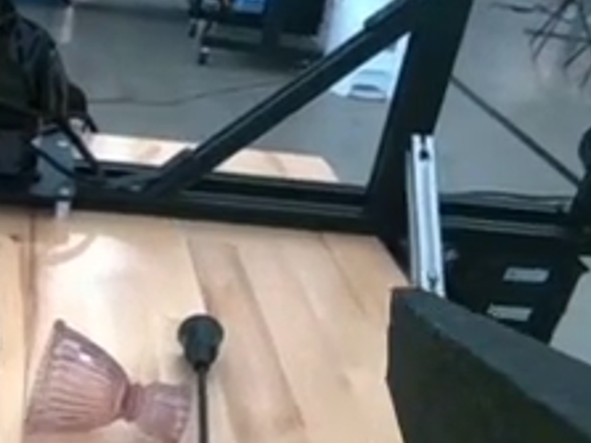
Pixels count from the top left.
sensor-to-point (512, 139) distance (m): 4.052
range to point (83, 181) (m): 0.773
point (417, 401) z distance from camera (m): 0.102
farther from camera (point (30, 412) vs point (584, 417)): point (30, 412)
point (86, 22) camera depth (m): 4.334
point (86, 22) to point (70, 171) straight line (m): 3.799
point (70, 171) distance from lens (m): 0.773
